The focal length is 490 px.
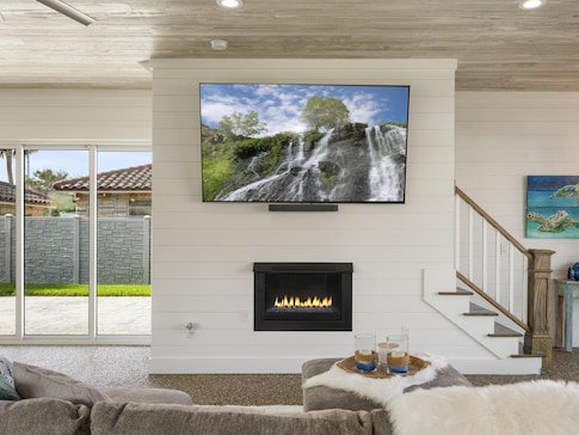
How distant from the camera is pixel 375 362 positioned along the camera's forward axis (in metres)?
2.63

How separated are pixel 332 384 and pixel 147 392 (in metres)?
0.94

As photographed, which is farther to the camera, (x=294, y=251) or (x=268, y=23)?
(x=294, y=251)

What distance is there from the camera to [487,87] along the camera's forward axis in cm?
514

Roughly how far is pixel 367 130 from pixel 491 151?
6.05ft

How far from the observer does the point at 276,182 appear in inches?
169

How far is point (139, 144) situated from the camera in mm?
5513

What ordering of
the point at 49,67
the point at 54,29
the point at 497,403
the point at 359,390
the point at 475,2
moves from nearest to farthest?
1. the point at 497,403
2. the point at 359,390
3. the point at 475,2
4. the point at 54,29
5. the point at 49,67

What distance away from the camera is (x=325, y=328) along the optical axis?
4.38 m

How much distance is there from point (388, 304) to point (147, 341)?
272 centimetres

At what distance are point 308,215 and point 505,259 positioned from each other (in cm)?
237

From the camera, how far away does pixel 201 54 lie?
14.2ft

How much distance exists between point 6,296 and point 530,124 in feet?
19.9

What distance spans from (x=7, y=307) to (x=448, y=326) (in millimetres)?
4722

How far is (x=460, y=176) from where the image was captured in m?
5.29

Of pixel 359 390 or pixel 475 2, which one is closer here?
pixel 359 390

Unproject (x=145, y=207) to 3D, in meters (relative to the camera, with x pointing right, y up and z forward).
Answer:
(-1.62, 0.11, 5.55)

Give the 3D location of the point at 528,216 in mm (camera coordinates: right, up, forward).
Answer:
(2597, 6, 5223)

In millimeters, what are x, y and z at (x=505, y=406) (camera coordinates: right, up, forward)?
(555, -486, 1223)

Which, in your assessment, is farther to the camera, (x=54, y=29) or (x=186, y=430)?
(x=54, y=29)

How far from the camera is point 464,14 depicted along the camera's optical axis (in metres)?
3.40

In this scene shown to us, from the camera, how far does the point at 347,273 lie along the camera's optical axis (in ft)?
14.4

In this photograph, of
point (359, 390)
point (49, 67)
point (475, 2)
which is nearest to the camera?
point (359, 390)
